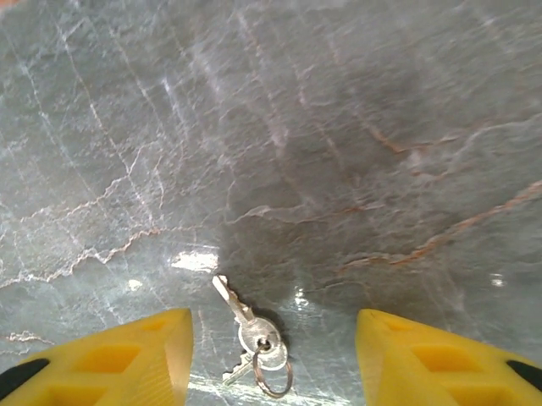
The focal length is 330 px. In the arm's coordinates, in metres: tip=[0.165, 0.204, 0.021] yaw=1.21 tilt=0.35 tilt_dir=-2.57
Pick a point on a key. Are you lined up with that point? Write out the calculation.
Key: pixel (241, 315)
Going straight down, the gripper lands at: (284, 307)
Gap right in the picture ≈ -0.014 m
Gap up in the picture ≈ -0.005 m
Picture right, in the arm's axes = (cos(yaw), sin(yaw)) = (cos(1.21), sin(1.21)) = (0.353, 0.936)
Picture up, in the arm's axes = (-sin(yaw), cos(yaw)) = (-0.936, 0.353)
Move = gap right * picture right + gap up * picture up = -0.014 * (0.353, 0.936) + (-0.005) * (-0.936, 0.353) = (0.000, -0.015) m
Goal = tip + move = (0.165, 0.204) + (0.000, -0.015) = (0.165, 0.189) m
Distance to move = sqrt(0.000^2 + (-0.015)^2) = 0.015 m
Lined up (within 0.02 m)? 0.015 < 0.02, so yes
